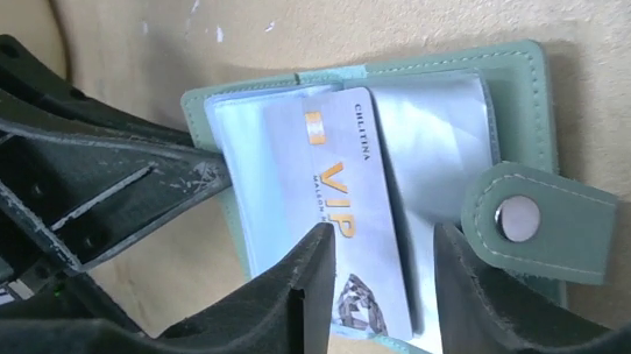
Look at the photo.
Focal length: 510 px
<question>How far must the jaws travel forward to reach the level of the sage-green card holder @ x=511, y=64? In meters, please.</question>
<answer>0.021 m</answer>
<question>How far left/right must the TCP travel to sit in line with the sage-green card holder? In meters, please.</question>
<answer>right by 0.032 m</answer>
